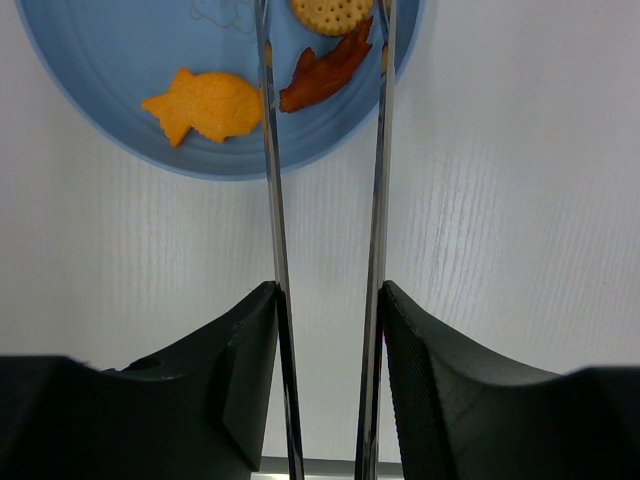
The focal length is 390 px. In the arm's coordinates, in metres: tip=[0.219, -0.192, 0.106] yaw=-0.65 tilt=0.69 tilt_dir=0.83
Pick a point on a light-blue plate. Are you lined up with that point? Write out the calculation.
Light-blue plate: at (111, 120)
Where the gripper would land if it went straight down: (318, 242)
Gap right in the image ≈ -0.110 m
Gap up in the image ≈ 0.072 m
Image right, in the arm's axes = (cos(yaw), sin(yaw)) = (cos(-0.65), sin(-0.65)) = (0.796, -0.605)
Image up, in the arm's axes = (-sin(yaw), cos(yaw)) = (0.605, 0.796)
Move = gap right * image right + gap up * image up = -0.110 * (0.796, -0.605) + 0.072 * (0.605, 0.796) = (-0.044, 0.124) m
Target = tip + move = (0.219, -0.192) + (-0.044, 0.124) = (0.175, -0.068) m
Length of the move = sqrt((-0.044)^2 + 0.124^2) = 0.132 m
Lined up (within 0.02 m)? 0.132 >= 0.02, so no
